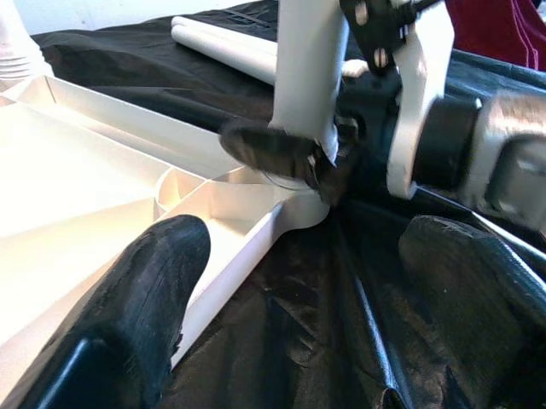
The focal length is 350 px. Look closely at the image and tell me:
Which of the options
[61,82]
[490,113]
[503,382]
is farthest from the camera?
[61,82]

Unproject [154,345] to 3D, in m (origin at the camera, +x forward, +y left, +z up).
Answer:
(0.065, 0.023, -0.027)

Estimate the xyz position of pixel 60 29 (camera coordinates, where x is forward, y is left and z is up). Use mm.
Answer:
(500, 317, 258)

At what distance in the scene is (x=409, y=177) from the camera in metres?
0.169

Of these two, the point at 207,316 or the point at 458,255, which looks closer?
the point at 458,255

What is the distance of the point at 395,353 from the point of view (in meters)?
0.161

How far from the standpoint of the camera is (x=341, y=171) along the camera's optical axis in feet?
0.646

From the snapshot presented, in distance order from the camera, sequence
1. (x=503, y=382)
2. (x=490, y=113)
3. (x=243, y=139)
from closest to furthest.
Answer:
(x=503, y=382) < (x=490, y=113) < (x=243, y=139)

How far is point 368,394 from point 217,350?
70mm

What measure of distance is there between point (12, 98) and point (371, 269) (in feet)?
1.084

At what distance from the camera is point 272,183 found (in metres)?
0.226

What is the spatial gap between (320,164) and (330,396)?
117 millimetres

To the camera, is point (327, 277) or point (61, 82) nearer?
point (327, 277)

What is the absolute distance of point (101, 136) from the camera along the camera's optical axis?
0.253 meters

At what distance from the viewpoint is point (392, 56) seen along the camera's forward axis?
15.6 cm

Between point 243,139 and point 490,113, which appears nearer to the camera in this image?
point 490,113

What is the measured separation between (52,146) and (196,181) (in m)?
0.156

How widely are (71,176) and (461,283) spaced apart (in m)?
0.268

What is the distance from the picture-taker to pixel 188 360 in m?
0.158

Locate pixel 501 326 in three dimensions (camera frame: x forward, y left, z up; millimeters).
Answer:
(64, -42, -23)

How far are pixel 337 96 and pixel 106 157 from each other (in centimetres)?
17.6

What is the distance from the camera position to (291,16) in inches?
7.48

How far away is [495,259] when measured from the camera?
6.8 centimetres
